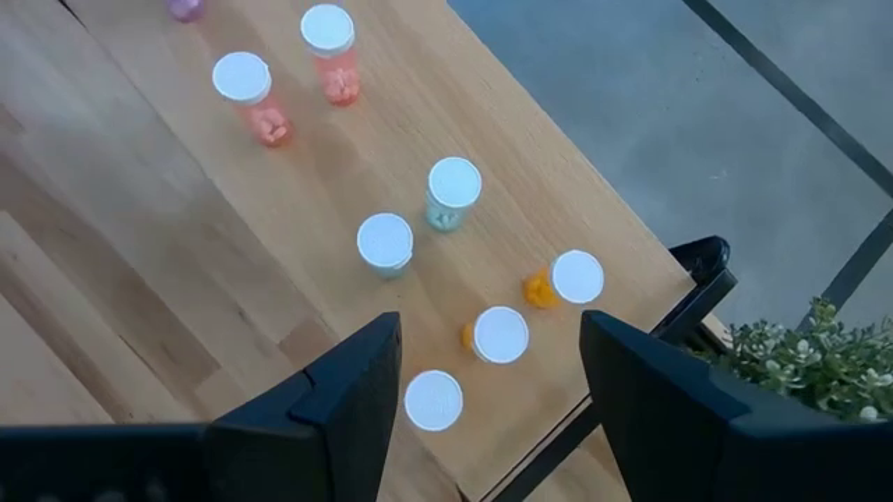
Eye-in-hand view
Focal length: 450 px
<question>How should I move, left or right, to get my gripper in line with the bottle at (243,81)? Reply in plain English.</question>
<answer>Easy: left.</answer>
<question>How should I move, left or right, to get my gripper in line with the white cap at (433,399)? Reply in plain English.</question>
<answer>Easy: left.</answer>
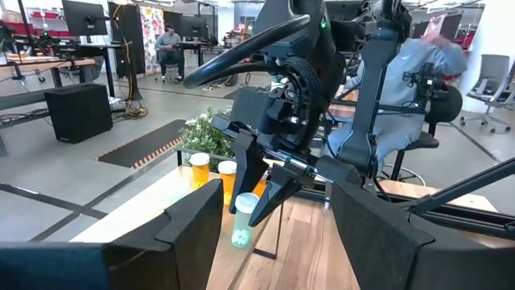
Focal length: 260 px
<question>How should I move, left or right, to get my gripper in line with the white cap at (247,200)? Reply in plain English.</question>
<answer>Easy: left.</answer>
